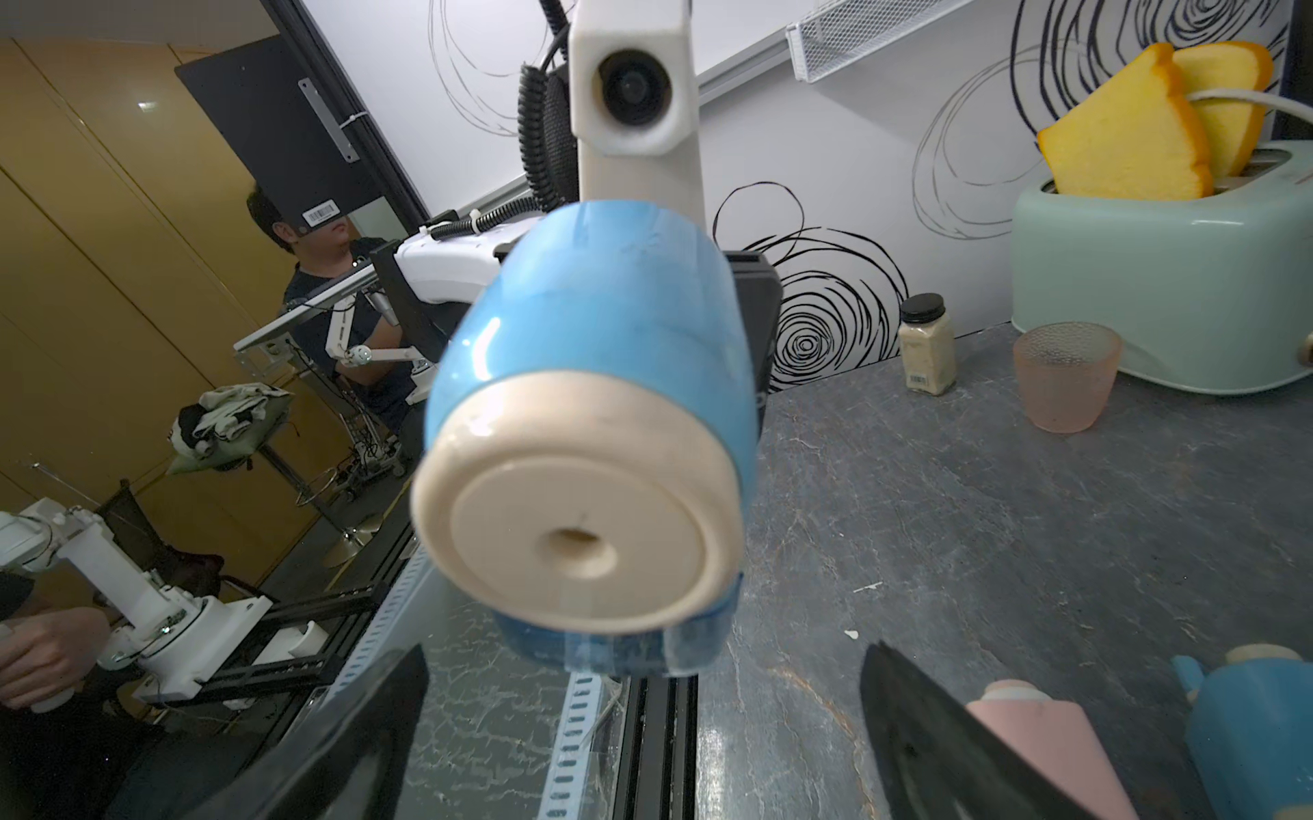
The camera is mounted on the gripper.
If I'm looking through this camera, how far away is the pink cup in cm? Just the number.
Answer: 40
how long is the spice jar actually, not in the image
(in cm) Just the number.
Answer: 11
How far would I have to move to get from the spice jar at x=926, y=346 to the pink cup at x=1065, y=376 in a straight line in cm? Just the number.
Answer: 13
